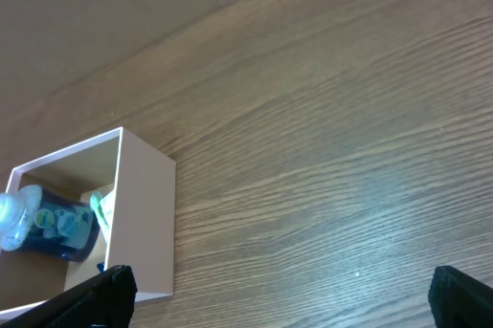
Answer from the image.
### How far must I translate sideways so my jaws align with the box at (5, 287) (centimeters)? Digits only. Positive means right.
-32.5

### What distance is the box at (5, 287) from the camera at (centimeters)? Digits only.
36.6

